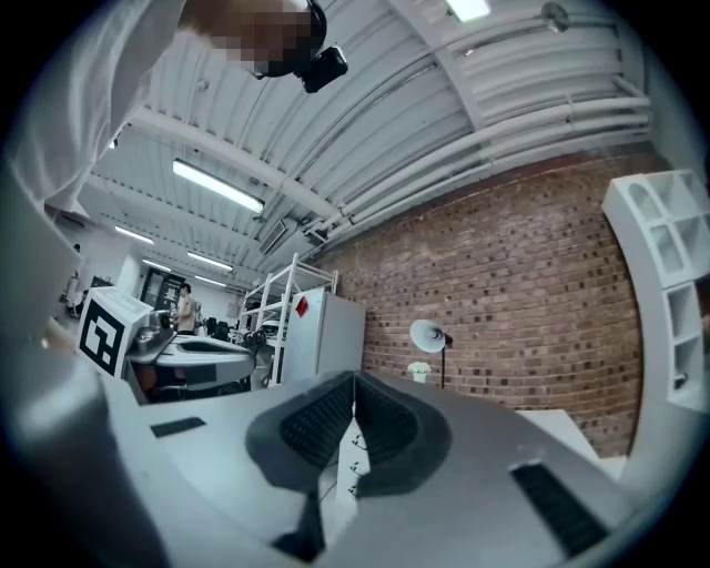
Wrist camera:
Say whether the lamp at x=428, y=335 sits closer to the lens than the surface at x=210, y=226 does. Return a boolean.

true

